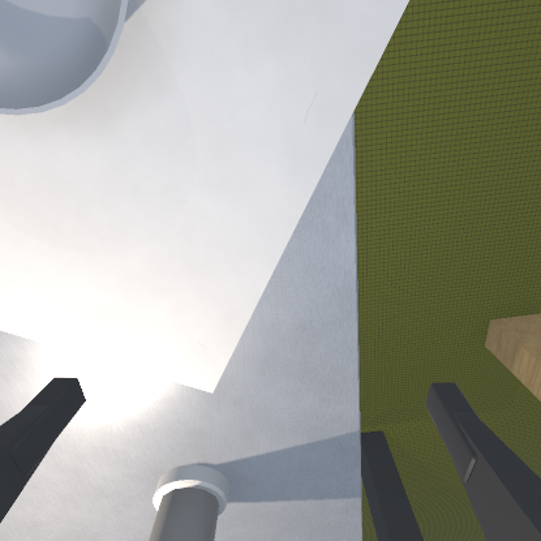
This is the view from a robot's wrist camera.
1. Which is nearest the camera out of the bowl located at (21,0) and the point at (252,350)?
bowl located at (21,0)
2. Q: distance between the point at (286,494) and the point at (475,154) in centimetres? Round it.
108
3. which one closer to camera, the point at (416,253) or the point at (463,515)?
point at (416,253)
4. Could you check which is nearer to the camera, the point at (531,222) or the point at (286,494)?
point at (286,494)
